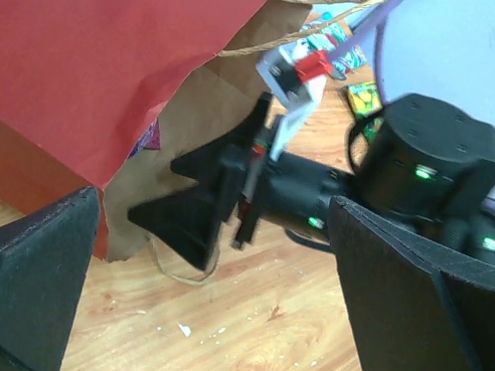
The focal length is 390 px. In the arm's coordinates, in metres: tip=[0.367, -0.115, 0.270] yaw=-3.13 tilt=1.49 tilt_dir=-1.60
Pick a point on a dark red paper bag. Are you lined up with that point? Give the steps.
Dark red paper bag: at (42, 40)
Where the gripper would land, going straight down: (66, 318)
Gap right in the image ≈ -0.083 m
Gap up in the image ≈ 0.129 m
Image right, in the arm's axes = (cos(yaw), sin(yaw)) = (cos(-3.13), sin(-3.13)) = (-1.000, -0.012)
Image up, in the arm's axes = (-sin(yaw), cos(yaw)) = (0.012, -1.000)
Move = gap right × image right + gap up × image up = -0.083 × (-1.000, -0.012) + 0.129 × (0.012, -1.000) = (0.085, -0.128) m
New position = tip + move = (0.367, -0.115) + (0.085, -0.128) = (0.452, -0.243) m
Length of the move = √(0.085² + (-0.128)²) = 0.154 m
Lined up (within 0.02 m)? 0.154 ≥ 0.02, so no
